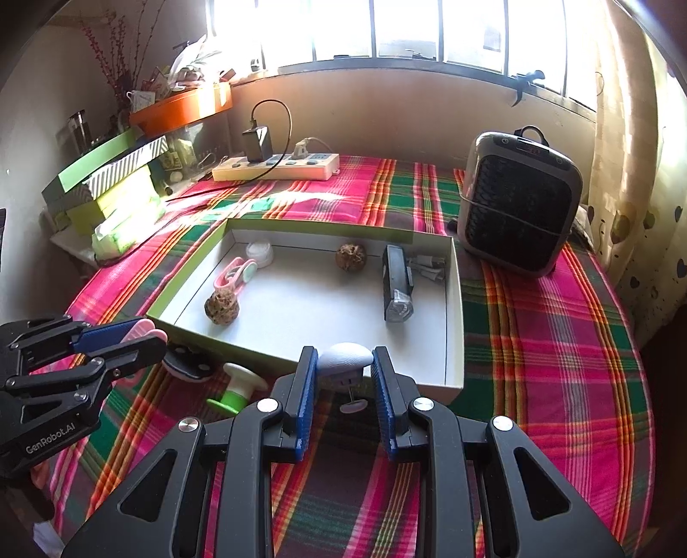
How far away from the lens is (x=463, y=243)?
0.257m

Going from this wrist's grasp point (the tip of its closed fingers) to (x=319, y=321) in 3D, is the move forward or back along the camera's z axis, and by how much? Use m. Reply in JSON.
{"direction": "forward", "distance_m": 0.083}

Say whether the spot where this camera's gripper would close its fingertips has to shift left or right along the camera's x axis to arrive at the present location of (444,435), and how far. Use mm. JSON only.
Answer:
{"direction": "right", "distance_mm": 28}

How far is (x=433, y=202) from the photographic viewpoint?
0.349 metres

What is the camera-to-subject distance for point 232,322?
21.4cm

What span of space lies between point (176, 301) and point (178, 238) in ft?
0.534

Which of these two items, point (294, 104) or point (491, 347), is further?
point (294, 104)

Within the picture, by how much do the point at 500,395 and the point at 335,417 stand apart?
0.119m

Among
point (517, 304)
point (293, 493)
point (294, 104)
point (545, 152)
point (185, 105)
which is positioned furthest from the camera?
point (294, 104)

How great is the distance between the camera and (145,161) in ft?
1.245

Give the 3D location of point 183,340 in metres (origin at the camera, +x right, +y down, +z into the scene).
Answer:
(-0.126, 0.042, 0.182)

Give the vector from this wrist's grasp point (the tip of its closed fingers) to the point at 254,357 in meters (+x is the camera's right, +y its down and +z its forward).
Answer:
(-0.057, 0.008, 0.030)

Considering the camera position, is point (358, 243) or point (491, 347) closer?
point (491, 347)

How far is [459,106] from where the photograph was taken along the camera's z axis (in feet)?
1.324

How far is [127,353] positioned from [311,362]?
4.19 inches

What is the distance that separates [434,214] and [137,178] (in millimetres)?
556

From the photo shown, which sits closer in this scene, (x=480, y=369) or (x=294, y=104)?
(x=480, y=369)

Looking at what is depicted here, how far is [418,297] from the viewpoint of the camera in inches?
8.75

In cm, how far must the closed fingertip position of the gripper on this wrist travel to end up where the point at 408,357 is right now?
7.4

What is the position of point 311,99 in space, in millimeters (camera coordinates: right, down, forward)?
(-68, -434, 495)

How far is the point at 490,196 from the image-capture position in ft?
0.671

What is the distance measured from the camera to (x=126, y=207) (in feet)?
1.066

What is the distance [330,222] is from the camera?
249mm

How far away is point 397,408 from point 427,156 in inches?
22.28

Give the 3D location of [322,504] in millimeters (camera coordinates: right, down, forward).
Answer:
(-11, 128, 117)

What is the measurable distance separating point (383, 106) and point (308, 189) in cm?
28.5

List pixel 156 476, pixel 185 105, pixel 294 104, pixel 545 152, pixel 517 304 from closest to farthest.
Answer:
pixel 156 476
pixel 545 152
pixel 517 304
pixel 185 105
pixel 294 104
